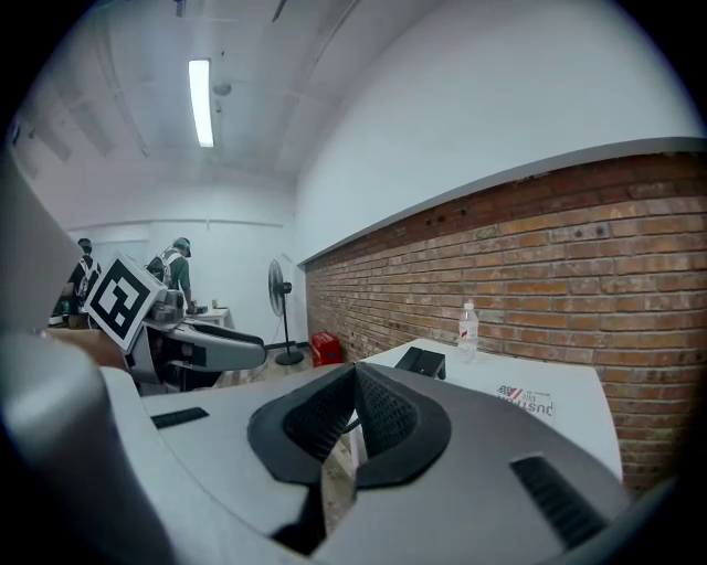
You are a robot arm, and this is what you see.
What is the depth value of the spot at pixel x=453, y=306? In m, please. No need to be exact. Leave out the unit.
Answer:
0.73
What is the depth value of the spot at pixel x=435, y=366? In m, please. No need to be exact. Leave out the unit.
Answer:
0.41
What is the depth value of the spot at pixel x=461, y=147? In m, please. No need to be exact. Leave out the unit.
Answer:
0.50
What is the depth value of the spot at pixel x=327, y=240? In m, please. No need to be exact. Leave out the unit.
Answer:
1.61
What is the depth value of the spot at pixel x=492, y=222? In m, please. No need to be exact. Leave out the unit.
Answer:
0.56
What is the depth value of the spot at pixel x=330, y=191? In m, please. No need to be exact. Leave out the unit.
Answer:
1.54
